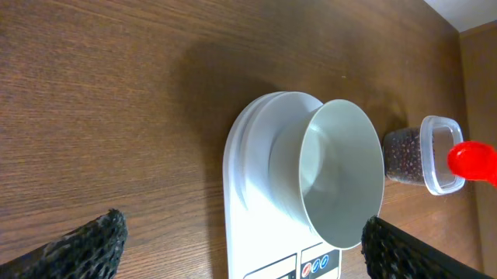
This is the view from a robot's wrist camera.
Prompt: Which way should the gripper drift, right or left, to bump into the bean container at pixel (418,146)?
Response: right

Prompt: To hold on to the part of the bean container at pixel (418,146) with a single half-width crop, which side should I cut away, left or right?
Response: left

